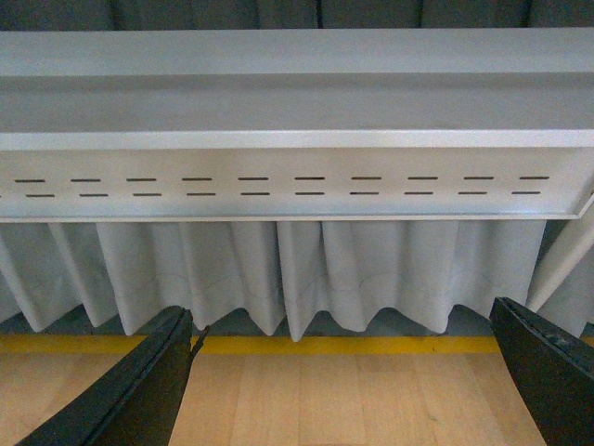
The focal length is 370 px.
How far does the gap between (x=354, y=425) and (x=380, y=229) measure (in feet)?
1.215

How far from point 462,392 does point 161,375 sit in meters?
0.791

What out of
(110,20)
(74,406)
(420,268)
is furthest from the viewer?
(420,268)

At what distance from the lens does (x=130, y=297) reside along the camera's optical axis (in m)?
0.740

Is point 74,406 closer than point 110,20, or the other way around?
point 74,406

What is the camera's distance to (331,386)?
2.441 ft

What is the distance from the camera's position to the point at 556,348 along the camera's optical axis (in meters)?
0.077

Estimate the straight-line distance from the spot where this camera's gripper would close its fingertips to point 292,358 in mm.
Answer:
748

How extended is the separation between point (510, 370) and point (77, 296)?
0.957m

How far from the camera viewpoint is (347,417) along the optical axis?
68.7 cm

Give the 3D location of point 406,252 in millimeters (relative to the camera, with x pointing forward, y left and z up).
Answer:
(751, -220, -50)

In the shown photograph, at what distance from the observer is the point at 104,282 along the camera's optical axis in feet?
2.668

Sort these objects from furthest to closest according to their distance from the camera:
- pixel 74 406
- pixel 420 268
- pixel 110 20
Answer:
pixel 420 268 > pixel 110 20 > pixel 74 406

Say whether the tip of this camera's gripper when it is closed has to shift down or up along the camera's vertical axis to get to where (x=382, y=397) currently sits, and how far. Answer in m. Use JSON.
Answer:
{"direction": "down", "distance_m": 0.310}

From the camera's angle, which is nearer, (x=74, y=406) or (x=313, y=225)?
(x=74, y=406)

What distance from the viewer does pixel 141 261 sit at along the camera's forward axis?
30.05 inches

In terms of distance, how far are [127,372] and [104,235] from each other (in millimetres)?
695

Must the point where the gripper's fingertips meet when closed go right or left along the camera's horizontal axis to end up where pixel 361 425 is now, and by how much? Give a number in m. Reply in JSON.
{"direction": "right", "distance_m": 0.109}

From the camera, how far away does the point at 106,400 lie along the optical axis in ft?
0.220

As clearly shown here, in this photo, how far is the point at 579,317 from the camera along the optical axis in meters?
0.722

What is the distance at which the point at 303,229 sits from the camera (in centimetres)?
67.9

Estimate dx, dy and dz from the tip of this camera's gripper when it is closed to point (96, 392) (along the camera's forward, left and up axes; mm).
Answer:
(-31, 46, -9)

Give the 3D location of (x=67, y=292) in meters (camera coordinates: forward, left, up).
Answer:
(0.833, 0.524, -0.147)

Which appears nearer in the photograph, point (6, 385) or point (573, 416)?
point (573, 416)

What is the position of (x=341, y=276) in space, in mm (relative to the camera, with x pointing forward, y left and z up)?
(744, -87, -98)

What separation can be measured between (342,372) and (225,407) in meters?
0.243

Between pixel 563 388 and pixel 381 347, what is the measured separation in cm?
79.3
